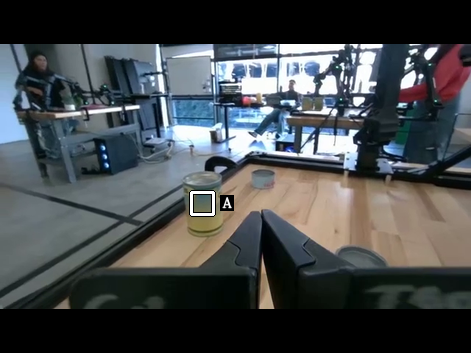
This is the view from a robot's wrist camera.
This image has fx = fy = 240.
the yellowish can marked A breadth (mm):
65
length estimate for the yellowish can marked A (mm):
114
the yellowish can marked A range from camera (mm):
400
